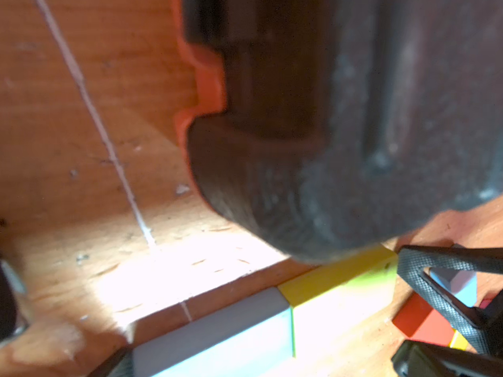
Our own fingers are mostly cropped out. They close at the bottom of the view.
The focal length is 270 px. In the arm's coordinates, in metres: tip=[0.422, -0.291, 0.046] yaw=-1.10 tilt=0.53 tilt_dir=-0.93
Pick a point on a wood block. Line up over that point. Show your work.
Wood block: pixel (344, 291)
Going straight down, the gripper lands at: (258, 342)
Offset right in the image ≈ 0.041 m
Offset up in the image ≈ 0.008 m
Image right, in the arm's axes = (cos(yaw), sin(yaw)) = (cos(-1.10), sin(-1.10)) = (0.454, -0.891)
Image up, in the arm's axes = (-sin(yaw), cos(yaw)) = (0.891, 0.454)
Move = offset right × image right + offset up × image up = 0.041 × (0.454, -0.891) + 0.008 × (0.891, 0.454) = (0.026, -0.033) m
Target = tip + move = (0.422, -0.291) + (0.026, -0.033) = (0.448, -0.324) m
Length of the move = √(0.026² + (-0.033)²) = 0.042 m
Lined up before the move (within 0.02 m)? 0.042 ≥ 0.02, so no
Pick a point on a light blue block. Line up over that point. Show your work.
Light blue block: pixel (192, 365)
Going straight down, the gripper lands at: (258, 342)
Offset right in the image ≈ -0.025 m
Offset up in the image ≈ 0.002 m
Image right, in the arm's axes = (cos(yaw), sin(yaw)) = (cos(-1.10), sin(-1.10)) = (0.454, -0.891)
Image up, in the arm's axes = (-sin(yaw), cos(yaw)) = (0.891, 0.454)
Move = offset right × image right + offset up × image up = -0.025 × (0.454, -0.891) + 0.002 × (0.891, 0.454) = (-0.010, 0.023) m
Target = tip + move = (0.422, -0.291) + (-0.010, 0.023) = (0.412, -0.268) m
Length of the move = √((-0.010)² + 0.023²) = 0.025 m
Lined up before the move (within 0.02 m)? 0.025 ≥ 0.02, so no
